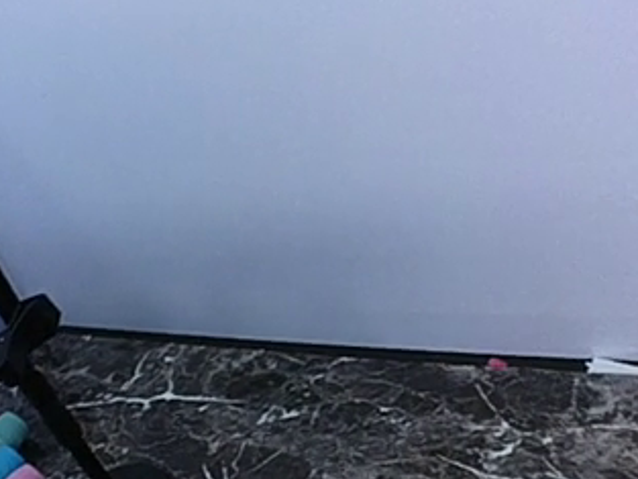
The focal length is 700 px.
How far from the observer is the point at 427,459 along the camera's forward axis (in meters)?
0.58

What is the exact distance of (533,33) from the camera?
1.637 feet

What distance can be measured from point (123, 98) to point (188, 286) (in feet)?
0.80

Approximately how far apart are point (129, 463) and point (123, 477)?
38 mm

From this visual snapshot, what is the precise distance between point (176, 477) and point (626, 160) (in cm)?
49.8

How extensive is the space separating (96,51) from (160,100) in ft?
0.28

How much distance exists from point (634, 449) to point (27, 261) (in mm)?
813

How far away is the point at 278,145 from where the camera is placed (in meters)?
0.65

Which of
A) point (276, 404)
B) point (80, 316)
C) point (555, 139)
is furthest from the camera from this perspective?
point (80, 316)

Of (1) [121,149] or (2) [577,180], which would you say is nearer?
(2) [577,180]

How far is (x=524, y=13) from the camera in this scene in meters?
0.49

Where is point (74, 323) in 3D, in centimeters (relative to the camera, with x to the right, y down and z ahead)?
(-36.1, 12.2, 98.3)

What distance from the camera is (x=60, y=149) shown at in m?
0.78

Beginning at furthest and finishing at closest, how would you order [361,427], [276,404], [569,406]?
[276,404] → [361,427] → [569,406]

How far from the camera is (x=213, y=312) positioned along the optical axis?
83.3 centimetres

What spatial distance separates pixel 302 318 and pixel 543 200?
31.4 cm

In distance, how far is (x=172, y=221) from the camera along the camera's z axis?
769 mm

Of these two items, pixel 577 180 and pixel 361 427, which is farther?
pixel 361 427

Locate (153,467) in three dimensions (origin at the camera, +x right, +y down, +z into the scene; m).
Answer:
(-0.158, 0.222, 0.640)

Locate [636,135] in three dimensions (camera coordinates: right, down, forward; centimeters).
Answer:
(25.0, -8.3, 50.8)

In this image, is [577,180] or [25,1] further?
[25,1]

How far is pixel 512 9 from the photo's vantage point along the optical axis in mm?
494

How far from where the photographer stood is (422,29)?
533mm
